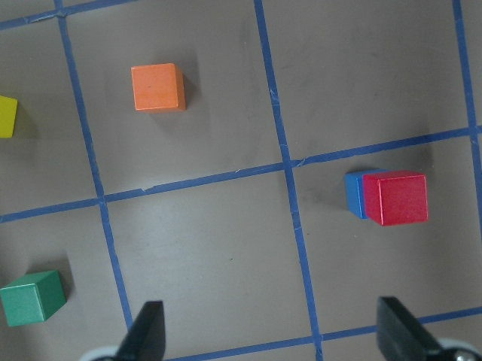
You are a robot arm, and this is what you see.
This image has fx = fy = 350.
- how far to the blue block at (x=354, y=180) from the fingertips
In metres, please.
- The gap is 0.276 metres.
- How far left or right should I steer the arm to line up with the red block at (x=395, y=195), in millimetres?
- Roughly 139 millimetres to the right.
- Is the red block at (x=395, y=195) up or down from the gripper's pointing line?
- In the gripper frame, the vertical direction toward the red block at (x=395, y=195) is up.
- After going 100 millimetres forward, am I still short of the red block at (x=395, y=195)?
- Yes.
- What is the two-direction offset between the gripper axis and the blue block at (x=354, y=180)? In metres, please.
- The gripper should go 0.116 metres to the right and 0.031 metres up.
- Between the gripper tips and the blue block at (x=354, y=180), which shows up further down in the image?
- In the image, the gripper tips appear further down.
